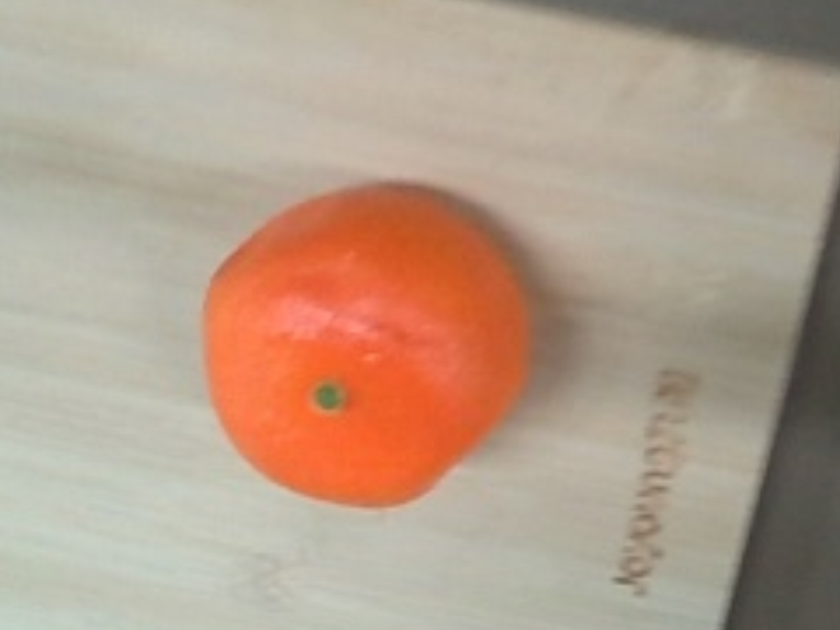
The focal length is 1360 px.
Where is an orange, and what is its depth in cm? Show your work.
Pixel: (365, 320)
Endpoints: (246, 456), (479, 224)
Span in pixels = √((479 - 246)² + (456 - 224)²) = 329 px
True span ≈ 7.5 cm
Depth = focal length · true span / span in pixels = 1360 · 7.5 / 329 = 31.0 cm
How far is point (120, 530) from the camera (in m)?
0.383
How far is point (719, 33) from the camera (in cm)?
33.2
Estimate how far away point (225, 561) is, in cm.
38.4
